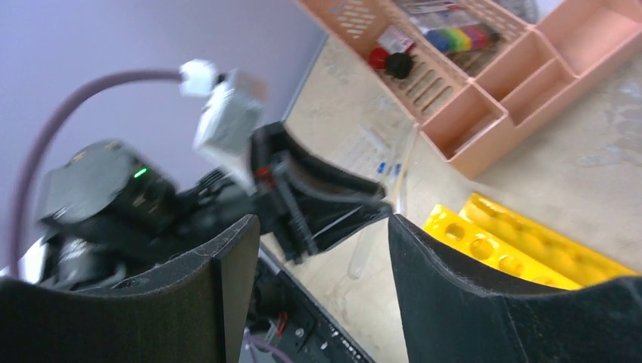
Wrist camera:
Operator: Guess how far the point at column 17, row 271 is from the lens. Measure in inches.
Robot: 11.3 inches.
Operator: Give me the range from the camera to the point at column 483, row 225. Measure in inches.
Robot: 16.4 inches.
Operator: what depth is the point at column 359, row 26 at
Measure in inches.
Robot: 22.2 inches.
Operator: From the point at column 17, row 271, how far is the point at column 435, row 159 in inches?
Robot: 19.5 inches.
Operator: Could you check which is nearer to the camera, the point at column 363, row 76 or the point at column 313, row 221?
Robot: The point at column 313, row 221.
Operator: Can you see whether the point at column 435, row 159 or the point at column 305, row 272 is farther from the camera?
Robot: The point at column 305, row 272.
